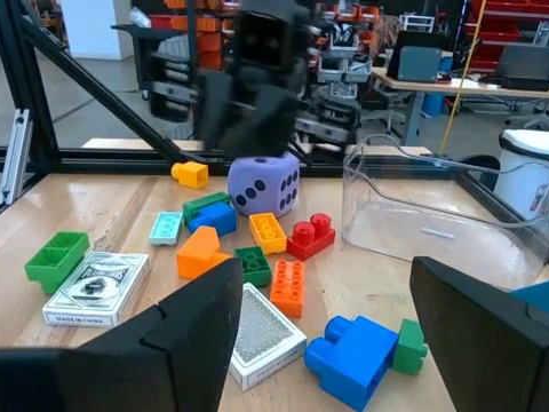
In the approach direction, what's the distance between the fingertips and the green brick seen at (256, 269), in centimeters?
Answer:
Around 24.9 centimeters forward.
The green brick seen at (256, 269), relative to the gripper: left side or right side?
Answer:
Left!
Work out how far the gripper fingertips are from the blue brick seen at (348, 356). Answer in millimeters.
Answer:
approx 208 millimeters
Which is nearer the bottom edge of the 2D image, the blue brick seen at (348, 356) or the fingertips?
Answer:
The blue brick seen at (348, 356) is closer to the bottom edge than the fingertips.
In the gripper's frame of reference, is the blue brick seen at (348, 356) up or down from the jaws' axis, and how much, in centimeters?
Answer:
It's 15.5 centimeters down.
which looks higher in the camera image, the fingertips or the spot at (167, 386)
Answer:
The fingertips are higher in the camera image.
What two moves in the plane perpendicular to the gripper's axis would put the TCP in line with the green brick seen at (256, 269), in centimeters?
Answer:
It's 4.7 centimeters left and 14.5 centimeters down.
